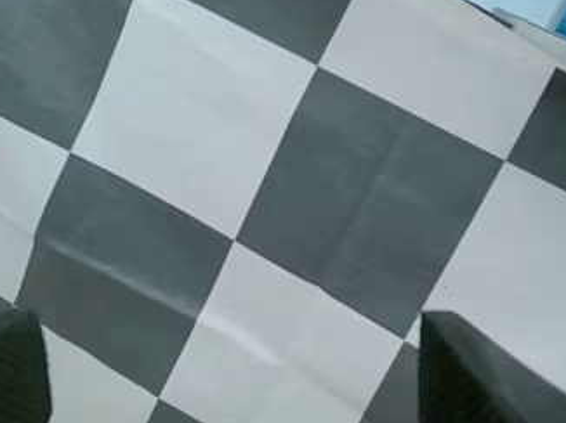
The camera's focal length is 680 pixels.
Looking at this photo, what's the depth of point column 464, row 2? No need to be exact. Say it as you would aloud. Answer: forty-six centimetres
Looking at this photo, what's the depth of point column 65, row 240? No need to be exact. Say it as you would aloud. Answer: fifty-eight centimetres
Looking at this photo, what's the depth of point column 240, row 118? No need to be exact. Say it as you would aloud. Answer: fifty-three centimetres
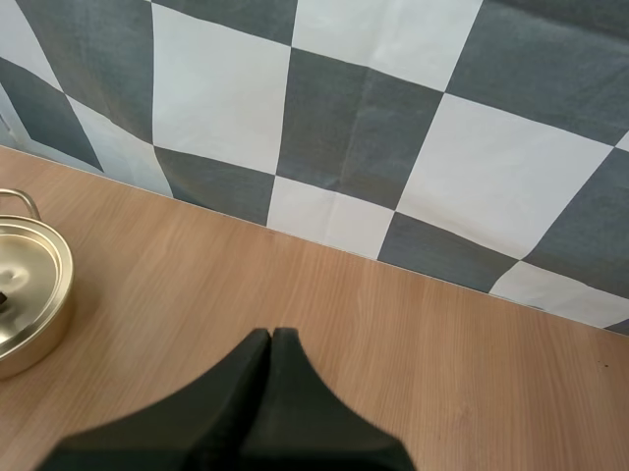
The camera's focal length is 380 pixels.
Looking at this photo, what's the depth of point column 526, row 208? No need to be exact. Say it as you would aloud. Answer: forty centimetres
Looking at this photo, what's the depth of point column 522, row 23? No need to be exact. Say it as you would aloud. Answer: thirty centimetres
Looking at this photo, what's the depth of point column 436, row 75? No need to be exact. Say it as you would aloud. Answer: thirty-five centimetres
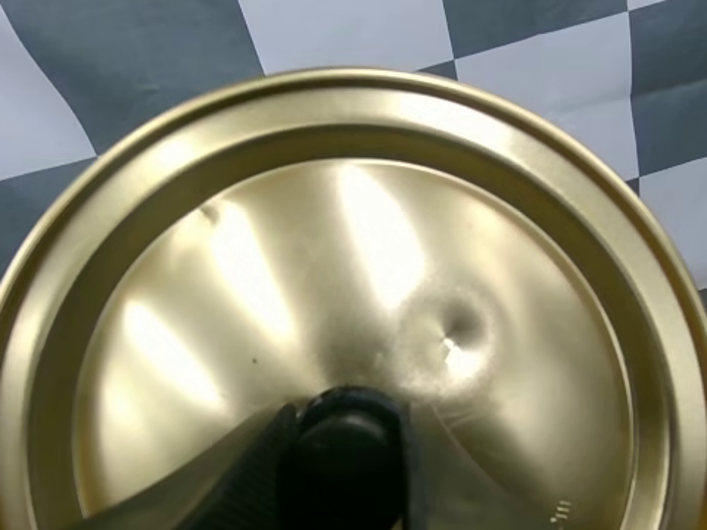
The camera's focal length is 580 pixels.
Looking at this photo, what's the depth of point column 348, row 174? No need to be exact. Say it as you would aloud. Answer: fifteen centimetres
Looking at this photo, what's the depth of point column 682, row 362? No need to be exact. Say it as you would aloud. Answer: thirteen centimetres
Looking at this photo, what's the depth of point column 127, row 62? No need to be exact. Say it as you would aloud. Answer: forty-seven centimetres
